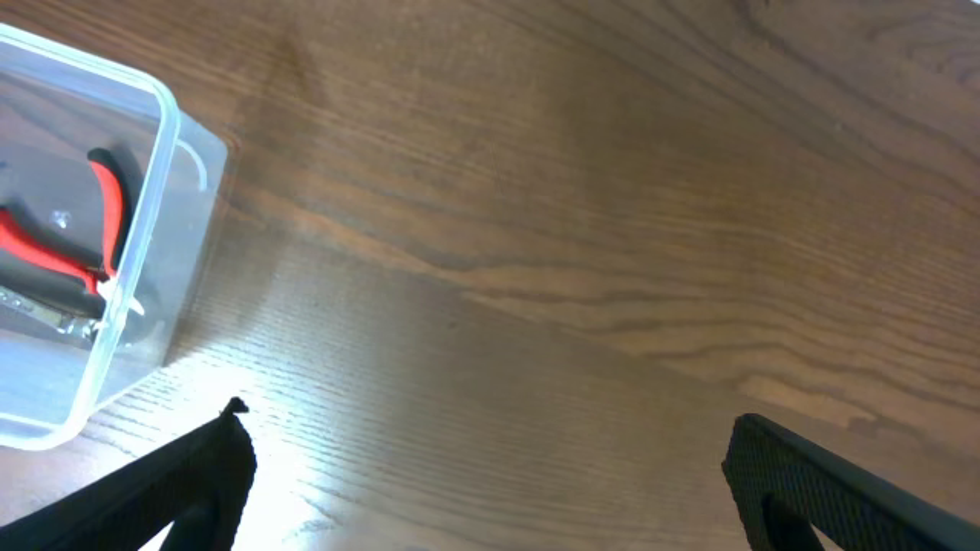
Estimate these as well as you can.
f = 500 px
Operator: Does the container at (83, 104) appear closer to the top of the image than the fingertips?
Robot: Yes.
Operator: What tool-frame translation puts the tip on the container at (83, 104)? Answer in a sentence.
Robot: In the end effector's own frame, reaching the container takes a move of 25.9 centimetres to the left, 3.9 centimetres up and 25.7 centimetres forward.
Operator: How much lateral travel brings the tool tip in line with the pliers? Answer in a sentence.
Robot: The lateral move that lines the hand up with the pliers is 24.5 centimetres to the left.
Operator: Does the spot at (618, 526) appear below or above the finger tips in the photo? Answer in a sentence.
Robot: In the photo, the spot at (618, 526) is below the finger tips.
